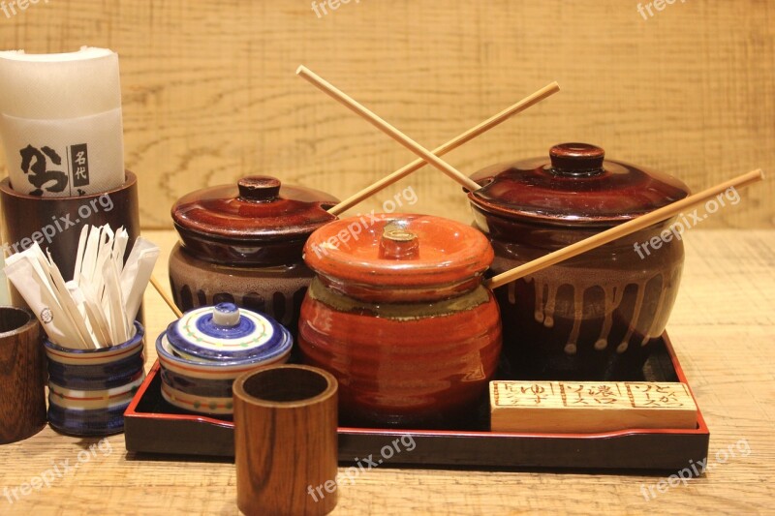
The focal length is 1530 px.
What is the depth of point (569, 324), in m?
1.023
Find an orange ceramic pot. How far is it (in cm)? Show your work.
Location: (401, 318)
Edge pixels: (366, 219), (438, 426)
Size in the image = √((438 − 366)² + (426 − 219)²) = 219 px
Real size ≈ 13.8 cm
Depth = focal length × real size / size in the image = 1530 × 13.8 / 219 = 96.4 cm
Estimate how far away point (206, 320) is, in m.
0.993
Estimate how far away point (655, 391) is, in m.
0.991
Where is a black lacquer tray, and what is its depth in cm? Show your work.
Location: (440, 445)
Edge pixels: (125, 431), (706, 440)
Size in the image = √((706 − 125)² + (440 − 431)²) = 581 px
Real size ≈ 37.0 cm
Depth = focal length × real size / size in the image = 1530 × 37.0 / 581 = 97.4 cm
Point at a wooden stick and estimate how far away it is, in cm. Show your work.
Location: (622, 230)
Edge pixels: (484, 285), (763, 172)
Size in the image = √((763 − 484)² + (285 − 172)²) = 301 px
Real size ≈ 18.8 cm
Depth = focal length × real size / size in the image = 1530 × 18.8 / 301 = 95.6 cm
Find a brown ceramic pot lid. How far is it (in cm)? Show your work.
Location: (573, 188)
Edge pixels: (468, 194), (687, 190)
Size in the image = √((687 − 468)² + (194 − 190)²) = 219 px
Real size ≈ 14.6 cm
Depth = focal length × real size / size in the image = 1530 × 14.6 / 219 = 102.0 cm
